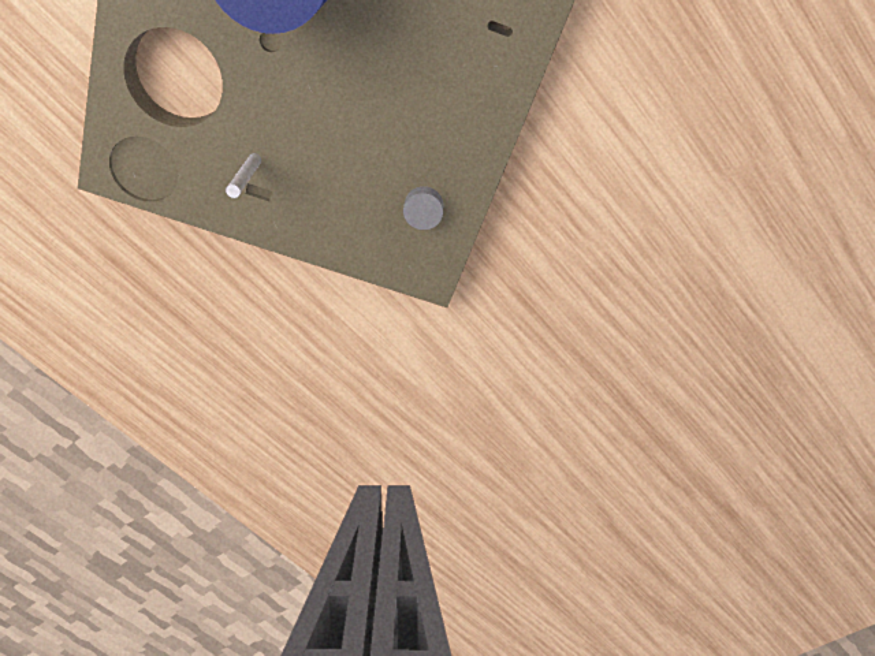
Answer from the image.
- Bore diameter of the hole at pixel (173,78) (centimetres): 4.7
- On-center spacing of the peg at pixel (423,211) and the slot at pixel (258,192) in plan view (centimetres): 8.6
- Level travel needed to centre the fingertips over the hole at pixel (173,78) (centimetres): 13.0
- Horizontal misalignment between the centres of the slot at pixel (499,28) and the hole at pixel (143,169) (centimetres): 19.2
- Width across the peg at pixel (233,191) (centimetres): 0.6
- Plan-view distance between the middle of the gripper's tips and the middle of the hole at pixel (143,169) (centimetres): 15.9
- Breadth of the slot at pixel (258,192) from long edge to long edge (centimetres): 0.6
